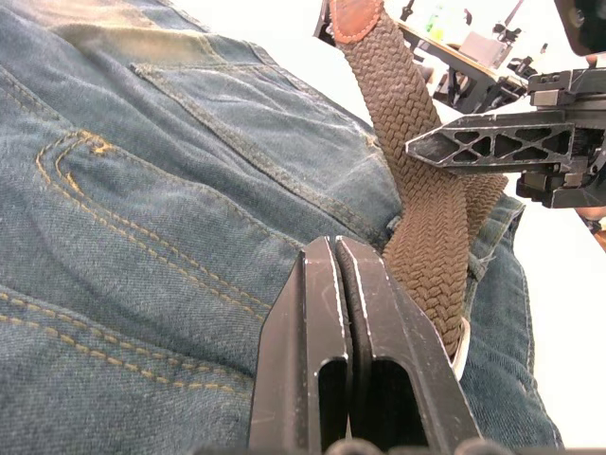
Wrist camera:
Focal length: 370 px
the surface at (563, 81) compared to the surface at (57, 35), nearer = the surface at (563, 81)
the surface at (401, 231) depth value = 16.8cm
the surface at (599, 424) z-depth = 16.1cm
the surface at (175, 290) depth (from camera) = 12.0cm
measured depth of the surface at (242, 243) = 14.8cm
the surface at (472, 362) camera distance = 14.7cm
